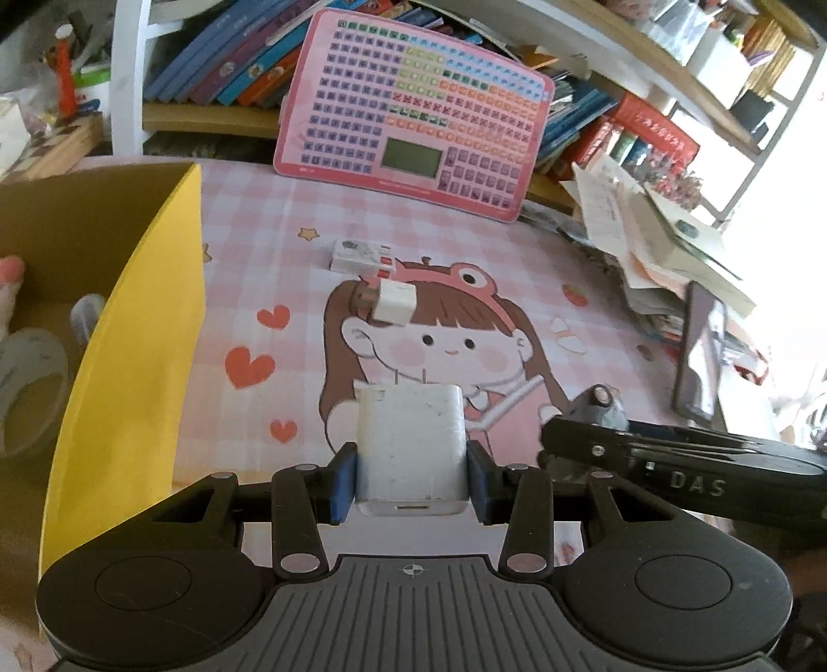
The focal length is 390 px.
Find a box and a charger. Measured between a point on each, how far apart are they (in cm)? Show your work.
Box: pixel (139, 331), depth ≈ 12.6 cm
Charger: pixel (412, 444), depth ≈ 14.0 cm
Difference in the image plane ≈ 11.8 cm
Depth difference = 14.0 - 12.6 = 1.4 cm
Total distance = √(difference in the image plane² + depth difference²) = √(11.8² + 1.4²) = 11.9 cm
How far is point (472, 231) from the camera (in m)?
0.444
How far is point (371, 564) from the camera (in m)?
0.060
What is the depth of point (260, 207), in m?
0.348
